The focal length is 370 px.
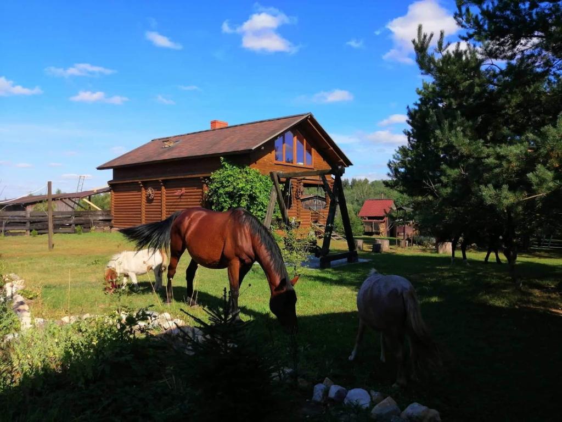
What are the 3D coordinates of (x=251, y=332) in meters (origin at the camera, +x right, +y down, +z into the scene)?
(-0.22, 0.89, 2.74)

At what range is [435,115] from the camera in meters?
7.96

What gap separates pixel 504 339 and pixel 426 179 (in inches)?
244

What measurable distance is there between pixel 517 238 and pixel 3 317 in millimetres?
10899

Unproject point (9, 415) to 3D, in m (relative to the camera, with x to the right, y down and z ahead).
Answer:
(-2.10, 1.58, 2.89)

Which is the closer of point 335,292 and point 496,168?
point 496,168

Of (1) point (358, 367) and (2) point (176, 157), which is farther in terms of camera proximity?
(2) point (176, 157)

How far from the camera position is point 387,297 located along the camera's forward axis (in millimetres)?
4180

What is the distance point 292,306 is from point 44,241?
2006 cm

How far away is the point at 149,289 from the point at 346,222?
7086 mm

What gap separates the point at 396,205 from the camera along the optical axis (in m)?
24.9

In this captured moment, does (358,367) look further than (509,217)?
No

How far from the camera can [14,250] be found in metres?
16.4

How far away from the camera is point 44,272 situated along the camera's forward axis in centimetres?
1092

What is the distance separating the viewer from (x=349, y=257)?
45.0 ft

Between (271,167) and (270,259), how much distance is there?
14744 mm

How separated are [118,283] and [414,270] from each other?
9593mm

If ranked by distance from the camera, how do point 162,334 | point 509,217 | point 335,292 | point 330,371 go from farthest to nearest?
point 335,292, point 509,217, point 162,334, point 330,371

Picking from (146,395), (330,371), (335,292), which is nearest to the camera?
(146,395)

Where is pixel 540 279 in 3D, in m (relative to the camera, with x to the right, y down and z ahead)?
(7.20, 1.89, 10.32)

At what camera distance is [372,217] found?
3622 cm

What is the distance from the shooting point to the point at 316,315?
692 centimetres

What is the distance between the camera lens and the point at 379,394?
361 cm
